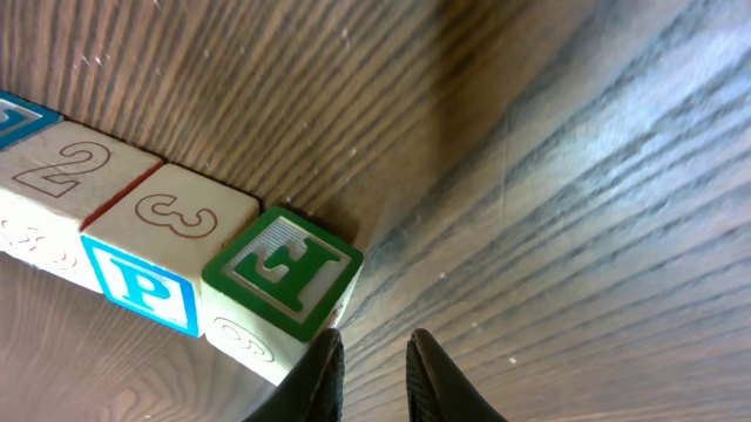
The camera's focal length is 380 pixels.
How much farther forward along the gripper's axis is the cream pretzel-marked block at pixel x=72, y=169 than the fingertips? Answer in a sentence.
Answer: The gripper's remaining advance to be level with the cream pretzel-marked block at pixel x=72, y=169 is 22 millimeters.
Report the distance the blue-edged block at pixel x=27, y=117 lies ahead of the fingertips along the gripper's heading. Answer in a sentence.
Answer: In the pointing direction, the distance still to close between the jaws and the blue-edged block at pixel x=27, y=117 is 34 millimeters.
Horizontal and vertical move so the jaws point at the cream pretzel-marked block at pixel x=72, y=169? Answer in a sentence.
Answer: The planar move that aligns the end effector with the cream pretzel-marked block at pixel x=72, y=169 is 79 millimeters to the left and 39 millimeters up.
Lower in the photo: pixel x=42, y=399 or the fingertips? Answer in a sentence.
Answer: In the photo, pixel x=42, y=399 appears lower than the fingertips.
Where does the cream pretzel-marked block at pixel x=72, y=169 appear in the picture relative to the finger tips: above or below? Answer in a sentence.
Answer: The cream pretzel-marked block at pixel x=72, y=169 appears above the finger tips in the picture.
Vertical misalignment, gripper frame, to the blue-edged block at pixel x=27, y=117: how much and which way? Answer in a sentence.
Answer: In the eye-in-hand camera, the up/down gap between the gripper's aim and the blue-edged block at pixel x=27, y=117 is 51 millimeters up.
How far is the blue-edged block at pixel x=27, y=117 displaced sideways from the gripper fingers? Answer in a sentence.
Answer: The lateral move that lines the hand up with the blue-edged block at pixel x=27, y=117 is 96 millimeters to the left.
